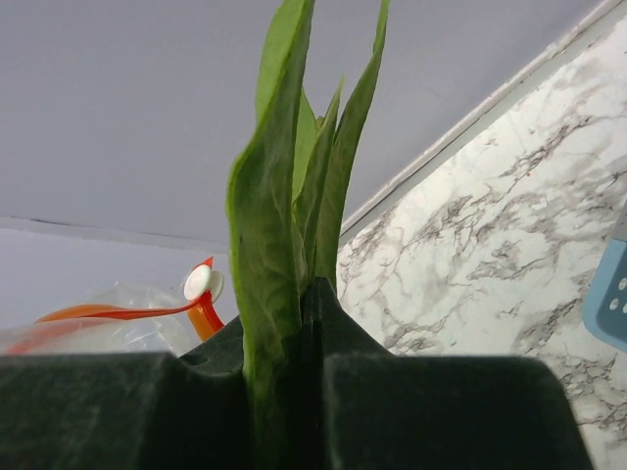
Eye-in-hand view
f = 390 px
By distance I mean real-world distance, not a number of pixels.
point (x=399, y=428) to point (x=340, y=292) dist	65.6 cm.
depth at point (x=384, y=205)	62.4 cm.
measured distance point (x=384, y=205) to point (x=447, y=136)	14.7 cm.
Distance (point (x=206, y=40), point (x=375, y=126))	23.7 cm.
front-most of point (x=340, y=292), point (x=399, y=428)	Point (x=399, y=428).
